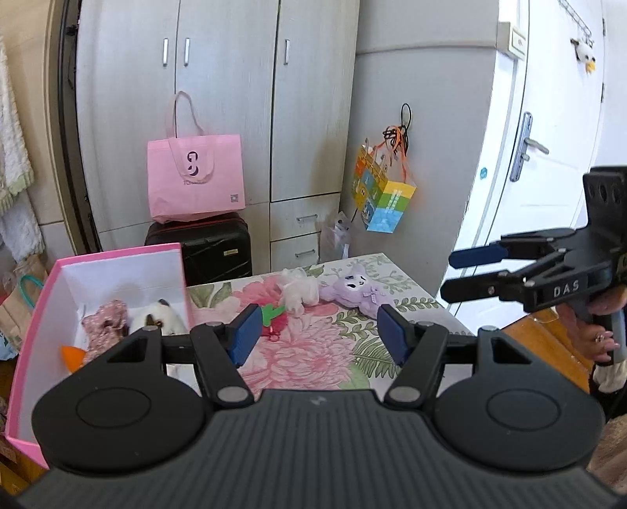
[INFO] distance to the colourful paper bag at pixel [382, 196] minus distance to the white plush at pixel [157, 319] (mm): 580
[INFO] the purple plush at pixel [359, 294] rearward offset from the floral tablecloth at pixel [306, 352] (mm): 66
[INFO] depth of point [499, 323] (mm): 1208
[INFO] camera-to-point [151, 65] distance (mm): 696
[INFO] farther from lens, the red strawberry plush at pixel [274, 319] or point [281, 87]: point [281, 87]
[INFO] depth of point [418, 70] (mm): 786
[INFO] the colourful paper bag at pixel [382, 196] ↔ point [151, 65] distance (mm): 857
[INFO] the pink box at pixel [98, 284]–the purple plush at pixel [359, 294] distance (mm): 402
